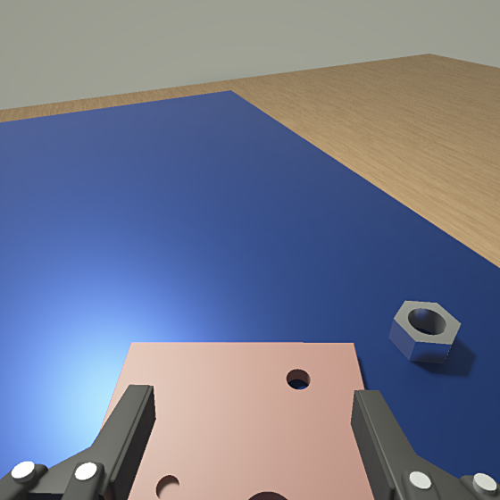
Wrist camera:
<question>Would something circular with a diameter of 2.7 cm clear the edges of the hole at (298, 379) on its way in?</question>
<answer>nope</answer>
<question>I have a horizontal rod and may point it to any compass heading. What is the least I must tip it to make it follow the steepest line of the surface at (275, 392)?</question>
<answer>0°</answer>
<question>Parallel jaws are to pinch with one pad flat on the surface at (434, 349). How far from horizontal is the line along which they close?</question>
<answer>0°</answer>
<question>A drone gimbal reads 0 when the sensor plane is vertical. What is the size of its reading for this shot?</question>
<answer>36°</answer>
